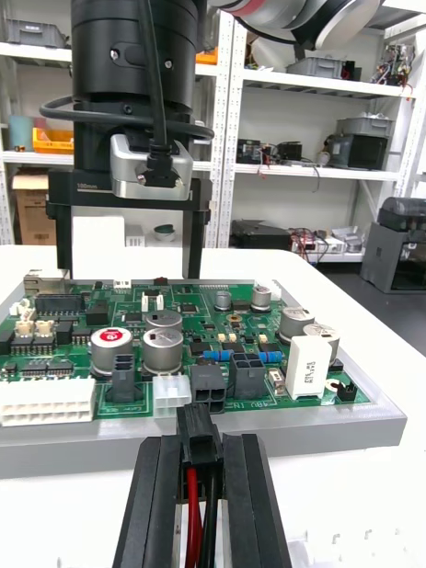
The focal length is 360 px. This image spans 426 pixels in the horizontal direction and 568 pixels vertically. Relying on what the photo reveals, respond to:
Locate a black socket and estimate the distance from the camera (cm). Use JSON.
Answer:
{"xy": [208, 383], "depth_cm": 14.9}

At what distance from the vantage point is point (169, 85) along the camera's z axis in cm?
24.0

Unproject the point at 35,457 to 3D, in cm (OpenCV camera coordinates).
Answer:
(-6.5, 6.4, 13.1)

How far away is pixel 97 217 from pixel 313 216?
1.755m

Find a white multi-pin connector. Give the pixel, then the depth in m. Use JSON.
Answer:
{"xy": [39, 401], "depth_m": 0.138}

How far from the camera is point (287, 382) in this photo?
0.167 metres

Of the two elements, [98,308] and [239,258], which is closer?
[98,308]

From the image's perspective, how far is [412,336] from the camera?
1995 mm

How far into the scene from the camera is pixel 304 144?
2.961 m

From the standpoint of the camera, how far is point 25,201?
2311 mm

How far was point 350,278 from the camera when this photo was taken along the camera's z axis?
2.869 m

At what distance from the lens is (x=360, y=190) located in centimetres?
312.8

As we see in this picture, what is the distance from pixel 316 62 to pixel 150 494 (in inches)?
113.62

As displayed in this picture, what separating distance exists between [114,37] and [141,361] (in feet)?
0.655

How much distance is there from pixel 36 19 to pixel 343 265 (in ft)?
8.711

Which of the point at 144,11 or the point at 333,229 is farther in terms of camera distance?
the point at 333,229

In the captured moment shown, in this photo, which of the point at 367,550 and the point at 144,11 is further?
the point at 367,550

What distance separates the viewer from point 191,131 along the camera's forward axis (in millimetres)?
234

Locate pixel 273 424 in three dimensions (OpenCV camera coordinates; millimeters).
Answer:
(24, 56, 143)
